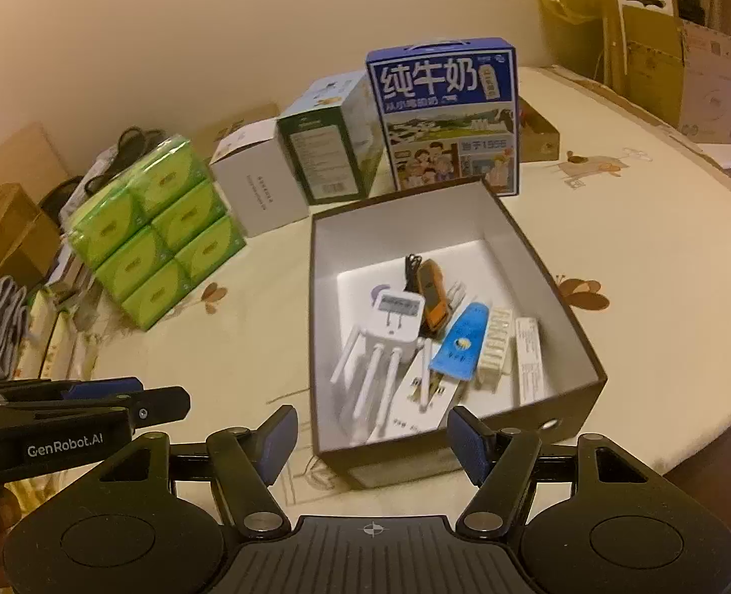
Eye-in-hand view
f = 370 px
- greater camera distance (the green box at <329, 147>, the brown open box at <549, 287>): The green box.
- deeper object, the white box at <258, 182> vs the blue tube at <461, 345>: The white box.
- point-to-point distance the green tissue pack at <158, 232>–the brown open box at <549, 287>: 59.6 centimeters.
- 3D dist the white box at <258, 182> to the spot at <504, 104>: 44.6 centimeters.
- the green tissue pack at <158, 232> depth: 57.4 centimeters.
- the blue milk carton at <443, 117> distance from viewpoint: 53.7 centimeters.
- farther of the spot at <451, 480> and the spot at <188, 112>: The spot at <188, 112>.
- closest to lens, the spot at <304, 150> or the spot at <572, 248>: The spot at <572, 248>.
